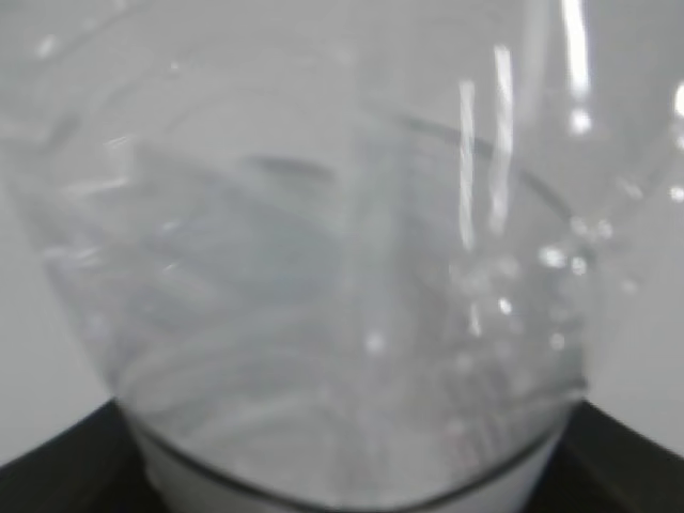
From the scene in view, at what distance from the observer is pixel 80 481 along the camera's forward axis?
2.54 inches

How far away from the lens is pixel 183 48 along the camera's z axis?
0.318 m

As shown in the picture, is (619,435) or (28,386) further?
(28,386)

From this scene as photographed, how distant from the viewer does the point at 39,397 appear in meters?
0.237

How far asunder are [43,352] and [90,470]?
0.209m

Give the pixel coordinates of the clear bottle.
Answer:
[342, 299]

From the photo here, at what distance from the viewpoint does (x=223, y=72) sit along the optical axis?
31.8 cm

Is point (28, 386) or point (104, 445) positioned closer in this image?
point (104, 445)

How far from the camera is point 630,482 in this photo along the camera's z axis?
0.208 ft

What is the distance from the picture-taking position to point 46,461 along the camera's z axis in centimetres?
6.9

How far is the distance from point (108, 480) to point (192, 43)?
0.982ft

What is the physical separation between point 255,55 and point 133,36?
0.243 feet

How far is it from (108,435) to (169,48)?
290 millimetres

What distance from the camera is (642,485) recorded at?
0.205ft

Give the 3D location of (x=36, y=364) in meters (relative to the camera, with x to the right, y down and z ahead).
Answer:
(-0.141, 0.059, 0.242)

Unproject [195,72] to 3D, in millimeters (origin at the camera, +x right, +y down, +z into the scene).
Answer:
(-90, -100, 318)

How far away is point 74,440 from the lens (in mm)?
74
